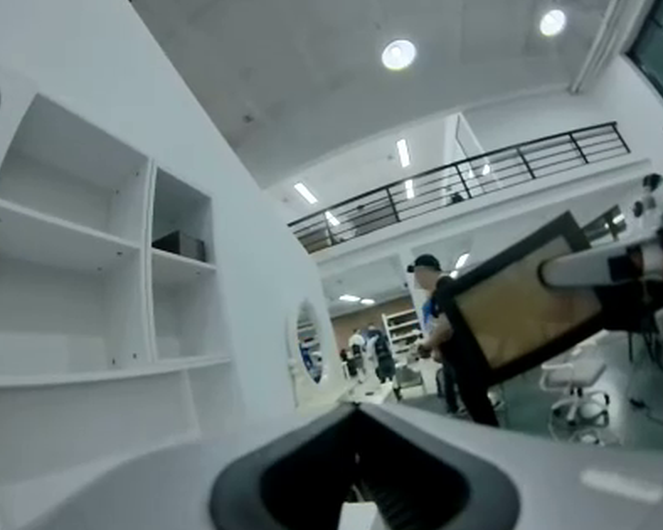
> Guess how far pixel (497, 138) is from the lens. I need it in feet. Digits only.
14.0
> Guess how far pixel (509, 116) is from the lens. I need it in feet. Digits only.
13.9
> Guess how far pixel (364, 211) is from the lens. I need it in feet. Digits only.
15.6
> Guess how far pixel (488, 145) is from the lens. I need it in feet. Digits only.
14.1
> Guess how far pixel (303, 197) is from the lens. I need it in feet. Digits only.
18.2
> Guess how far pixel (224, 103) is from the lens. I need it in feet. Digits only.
12.5
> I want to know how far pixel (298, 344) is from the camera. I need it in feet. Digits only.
5.7
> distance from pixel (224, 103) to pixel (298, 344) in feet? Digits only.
13.9
